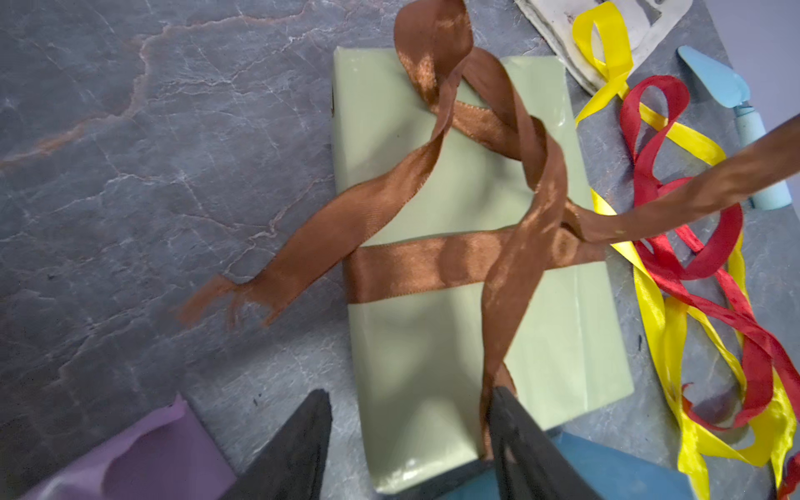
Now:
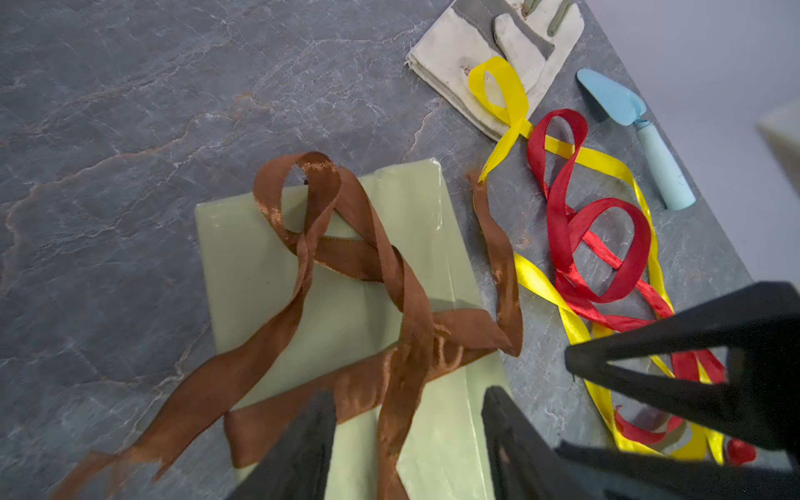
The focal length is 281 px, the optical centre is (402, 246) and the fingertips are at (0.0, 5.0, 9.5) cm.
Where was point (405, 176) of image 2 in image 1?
[530, 68]
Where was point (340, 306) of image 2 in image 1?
[460, 176]
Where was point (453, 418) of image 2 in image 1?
[560, 316]
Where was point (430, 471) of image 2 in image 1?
[536, 364]
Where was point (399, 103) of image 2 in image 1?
[500, 34]
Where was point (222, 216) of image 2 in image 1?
[361, 61]
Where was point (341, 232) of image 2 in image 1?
[470, 103]
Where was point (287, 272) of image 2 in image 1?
[416, 128]
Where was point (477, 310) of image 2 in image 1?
[592, 212]
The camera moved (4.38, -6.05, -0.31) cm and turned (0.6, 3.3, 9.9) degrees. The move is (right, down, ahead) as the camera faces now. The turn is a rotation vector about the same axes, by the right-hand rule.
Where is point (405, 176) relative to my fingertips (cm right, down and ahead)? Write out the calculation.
In image 1: (530, 68)
Lens distortion: small
Corrected for the turn = (530, 68) rotated by (-0.6, -3.3, -9.9) degrees = (479, 58)
Disparity in y = 58 - 176 = -118 px
Pixels from centre = 58 - 246 = -188 px
Depth = (focal length * move down - pixels from centre * move ahead) / disparity = (281 * (-6.05) - (-188) * (-0.31)) / (-118) = (-1700.05 - 58.28) / (-118) = -1758.33 / (-118) = 14.9 cm
Right of the camera ~ 0.1 cm
Down from the camera ~ -3.5 cm
From the fingertips = (right, down, depth) - fingertips = (0.1, -3.5, 14.9) - (0.0, 5.0, 9.5) = (0.1, -8.5, 5.4) cm
Would closing now pinch that exact spot? no
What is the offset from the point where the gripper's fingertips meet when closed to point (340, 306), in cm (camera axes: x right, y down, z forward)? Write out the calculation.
In image 1: (460, 176)
Lens distortion: small
Corrected for the turn = (460, 176) rotated by (-0.6, -3.3, -9.9) degrees = (431, 172)
Disparity in y = 172 - 306 = -134 px
Pixels from centre = 172 - 246 = -74 px
Depth = (focal length * move down - pixels from centre * move ahead) / disparity = (281 * (-6.05) - (-74) * (-0.31)) / (-134) = (-1700.05 - 22.94) / (-134) = -1722.99 / (-134) = 12.9 cm
Right of the camera ~ -2.9 cm
Down from the camera ~ 2.6 cm
From the fingertips = (right, down, depth) - fingertips = (-2.9, 2.6, 12.9) - (0.0, 5.0, 9.5) = (-2.9, -2.4, 3.4) cm
Would closing now pinch that exact spot? no
